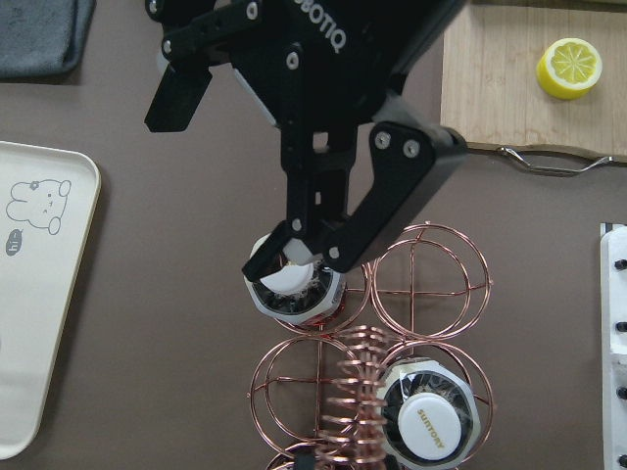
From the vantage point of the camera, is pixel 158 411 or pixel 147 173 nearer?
pixel 158 411

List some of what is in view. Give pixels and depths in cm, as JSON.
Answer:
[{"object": "white cap", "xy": [290, 278], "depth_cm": 32.1}]

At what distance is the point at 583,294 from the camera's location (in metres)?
0.453

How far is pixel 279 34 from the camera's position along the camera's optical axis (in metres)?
0.160

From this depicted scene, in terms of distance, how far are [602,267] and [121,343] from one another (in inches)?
19.09

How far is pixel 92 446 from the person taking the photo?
431 mm

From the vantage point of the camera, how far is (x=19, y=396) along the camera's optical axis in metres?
0.440

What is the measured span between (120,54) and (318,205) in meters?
0.452

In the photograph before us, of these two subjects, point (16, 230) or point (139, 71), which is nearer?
point (16, 230)

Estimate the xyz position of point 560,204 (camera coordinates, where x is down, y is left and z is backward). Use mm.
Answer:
(-35, -256, -472)

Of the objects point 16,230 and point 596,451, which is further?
point 16,230

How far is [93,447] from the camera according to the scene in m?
0.431

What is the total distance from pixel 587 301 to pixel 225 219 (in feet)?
1.223

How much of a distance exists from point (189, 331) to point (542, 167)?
1.310 feet

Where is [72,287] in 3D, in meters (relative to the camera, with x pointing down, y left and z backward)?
(0.050, 0.242, -0.457)

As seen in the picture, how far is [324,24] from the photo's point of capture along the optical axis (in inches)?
5.80

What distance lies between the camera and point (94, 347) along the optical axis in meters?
0.450

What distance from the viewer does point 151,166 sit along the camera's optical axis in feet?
1.595
